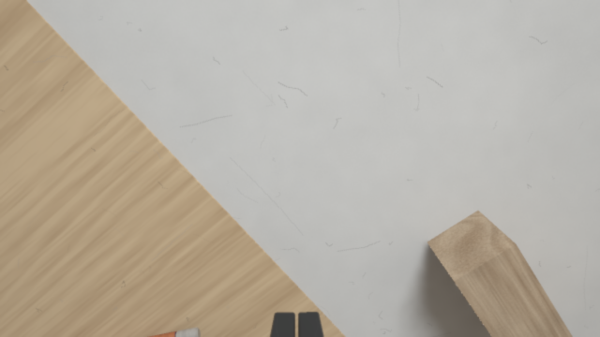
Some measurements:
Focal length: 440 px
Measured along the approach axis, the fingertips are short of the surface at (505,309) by 5 centimetres.
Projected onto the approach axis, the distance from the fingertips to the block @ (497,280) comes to 5 centimetres.
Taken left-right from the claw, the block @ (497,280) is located 10 centimetres to the right.
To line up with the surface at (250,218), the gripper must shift left.
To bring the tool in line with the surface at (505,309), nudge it right.
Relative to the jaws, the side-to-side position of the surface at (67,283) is 13 centimetres to the left.
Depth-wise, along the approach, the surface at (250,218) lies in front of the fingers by 9 centimetres.
